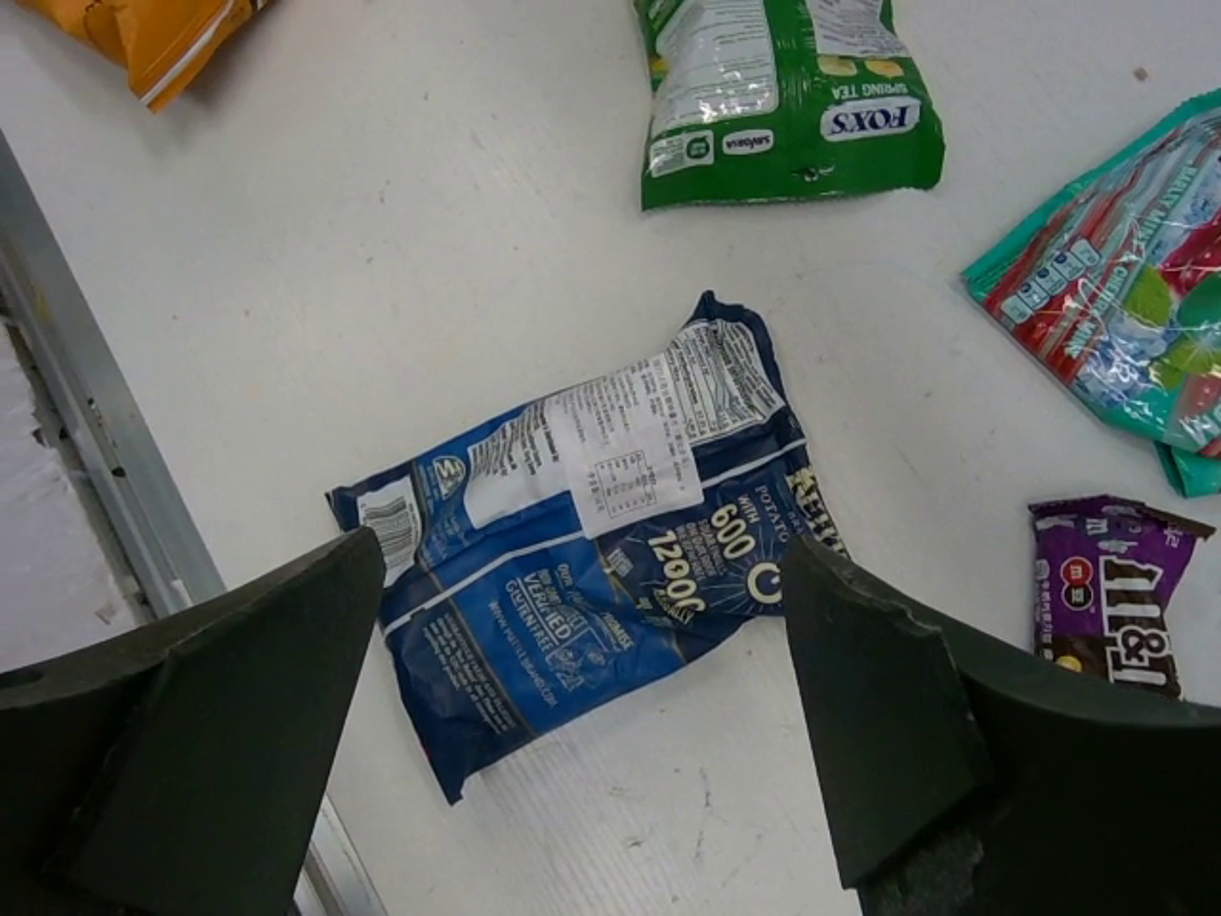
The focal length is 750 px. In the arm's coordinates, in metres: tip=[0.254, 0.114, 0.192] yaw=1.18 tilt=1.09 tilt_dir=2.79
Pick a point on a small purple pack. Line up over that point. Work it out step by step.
Small purple pack: pixel (1113, 558)
Spot straight below the gripper: (621, 586)
Error right in the image ≈ 0.185 m
Error up in the image ≈ 0.011 m
Image right, in the arm's axes = (cos(yaw), sin(yaw)) = (cos(1.18), sin(1.18)) = (0.381, 0.925)
Image up, in the arm's axes = (-sin(yaw), cos(yaw)) = (-0.925, 0.381)
Move = error right · image right + error up · image up = 0.185 · (0.381, 0.925) + 0.011 · (-0.925, 0.381) = (0.060, 0.175) m
Goal = tip + move = (0.254, 0.114) + (0.060, 0.175) = (0.314, 0.289) m
Length of the move = √(0.060² + 0.175²) = 0.185 m
Lined up before the move (within 0.02 m)? 0.185 ≥ 0.02, so no
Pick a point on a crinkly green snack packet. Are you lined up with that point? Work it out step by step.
Crinkly green snack packet: pixel (786, 100)
Spot straight below the gripper: (621, 586)
Error right in the image ≈ 0.070 m
Error up in the image ≈ 0.204 m
Image right, in the arm's axes = (cos(yaw), sin(yaw)) = (cos(1.18), sin(1.18)) = (0.381, 0.925)
Image up, in the arm's axes = (-sin(yaw), cos(yaw)) = (-0.925, 0.381)
Move = error right · image right + error up · image up = 0.070 · (0.381, 0.925) + 0.204 · (-0.925, 0.381) = (-0.162, 0.142) m
Goal = tip + move = (0.254, 0.114) + (-0.162, 0.142) = (0.092, 0.256) m
Length of the move = √((-0.162)² + 0.142²) = 0.215 m
Lined up (within 0.02 m)? 0.215 ≥ 0.02, so no
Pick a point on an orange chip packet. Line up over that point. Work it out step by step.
Orange chip packet: pixel (163, 39)
Spot straight below the gripper: (621, 586)
Error right in the image ≈ -0.213 m
Error up in the image ≈ 0.249 m
Image right, in the arm's axes = (cos(yaw), sin(yaw)) = (cos(1.18), sin(1.18)) = (0.381, 0.925)
Image up, in the arm's axes = (-sin(yaw), cos(yaw)) = (-0.925, 0.381)
Move = error right · image right + error up · image up = -0.213 · (0.381, 0.925) + 0.249 · (-0.925, 0.381) = (-0.311, -0.102) m
Goal = tip + move = (0.254, 0.114) + (-0.311, -0.102) = (-0.057, 0.012) m
Length of the move = √((-0.311)² + (-0.102)²) = 0.327 m
Lined up before the move (within 0.02 m)? 0.327 ≥ 0.02, so no
